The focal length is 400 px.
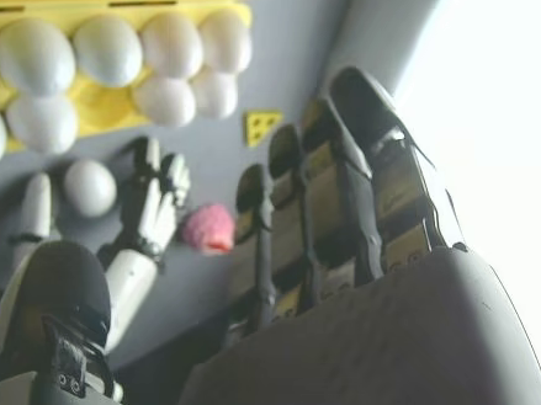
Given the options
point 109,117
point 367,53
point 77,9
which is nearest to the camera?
point 77,9

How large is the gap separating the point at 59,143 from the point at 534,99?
0.396 metres

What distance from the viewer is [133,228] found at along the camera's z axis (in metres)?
0.373

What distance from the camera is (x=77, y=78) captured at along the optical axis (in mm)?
271

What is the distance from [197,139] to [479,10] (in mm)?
289

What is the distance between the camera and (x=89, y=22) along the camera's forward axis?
0.252m

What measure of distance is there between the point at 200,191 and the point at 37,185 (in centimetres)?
20.8

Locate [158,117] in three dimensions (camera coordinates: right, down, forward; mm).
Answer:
(-86, -65, 320)

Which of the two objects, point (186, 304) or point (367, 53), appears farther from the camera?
point (186, 304)

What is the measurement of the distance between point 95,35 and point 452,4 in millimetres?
302

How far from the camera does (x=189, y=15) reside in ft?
0.967

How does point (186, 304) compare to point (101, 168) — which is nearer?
point (101, 168)

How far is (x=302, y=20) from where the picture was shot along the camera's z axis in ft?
1.372

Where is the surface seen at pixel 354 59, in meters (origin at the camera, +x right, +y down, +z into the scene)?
(0.091, -0.154, 0.460)

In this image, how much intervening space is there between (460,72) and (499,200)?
14.1 centimetres

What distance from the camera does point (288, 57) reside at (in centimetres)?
44.6

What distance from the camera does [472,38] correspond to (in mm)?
387

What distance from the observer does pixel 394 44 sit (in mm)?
423

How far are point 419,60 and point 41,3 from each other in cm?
33.6

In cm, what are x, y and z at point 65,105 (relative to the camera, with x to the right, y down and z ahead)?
(-13.2, -6.2, 26.8)

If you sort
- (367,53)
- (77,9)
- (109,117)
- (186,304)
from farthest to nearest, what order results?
(186,304), (367,53), (109,117), (77,9)

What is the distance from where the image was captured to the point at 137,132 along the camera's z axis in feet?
1.262

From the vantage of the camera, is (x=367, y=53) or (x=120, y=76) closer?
(x=120, y=76)
